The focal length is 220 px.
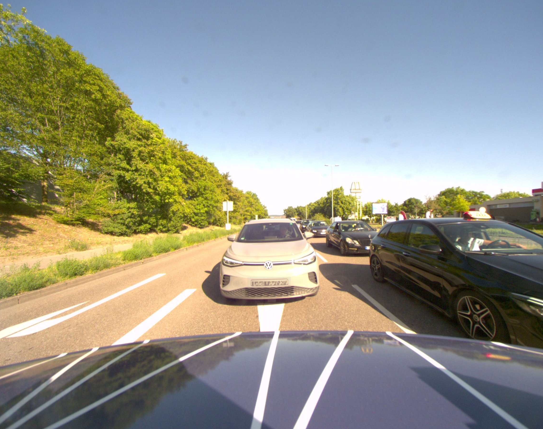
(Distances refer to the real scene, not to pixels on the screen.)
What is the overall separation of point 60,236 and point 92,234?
6.27ft

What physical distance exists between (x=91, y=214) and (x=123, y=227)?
1.94 metres

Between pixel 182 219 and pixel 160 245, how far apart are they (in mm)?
12764

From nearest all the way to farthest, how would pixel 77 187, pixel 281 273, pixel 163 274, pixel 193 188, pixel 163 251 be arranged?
1. pixel 281 273
2. pixel 163 274
3. pixel 163 251
4. pixel 77 187
5. pixel 193 188

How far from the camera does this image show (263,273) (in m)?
3.58

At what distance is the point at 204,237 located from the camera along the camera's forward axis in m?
16.0

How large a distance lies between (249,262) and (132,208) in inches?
565

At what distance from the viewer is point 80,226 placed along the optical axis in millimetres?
14026

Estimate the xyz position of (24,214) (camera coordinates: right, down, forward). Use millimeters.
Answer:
(-13796, 42, 12587)

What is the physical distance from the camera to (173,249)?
1148 centimetres

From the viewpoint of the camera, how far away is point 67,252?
10.4 meters

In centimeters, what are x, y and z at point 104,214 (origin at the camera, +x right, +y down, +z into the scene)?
(-1285, 5, 1712)

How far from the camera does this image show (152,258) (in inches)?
381

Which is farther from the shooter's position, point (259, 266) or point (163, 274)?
point (163, 274)

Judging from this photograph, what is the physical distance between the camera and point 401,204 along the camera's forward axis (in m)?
62.8

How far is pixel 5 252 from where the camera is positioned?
8.81 meters

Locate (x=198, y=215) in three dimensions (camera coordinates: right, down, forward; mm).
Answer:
(-9956, 117, 30119)

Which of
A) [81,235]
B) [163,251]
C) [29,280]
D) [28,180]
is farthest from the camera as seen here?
[81,235]

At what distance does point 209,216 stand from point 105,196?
47.9 feet

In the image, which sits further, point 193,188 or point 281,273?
point 193,188

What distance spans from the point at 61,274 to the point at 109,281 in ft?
3.95

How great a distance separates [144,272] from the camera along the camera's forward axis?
7837 mm

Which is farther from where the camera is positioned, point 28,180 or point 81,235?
point 81,235
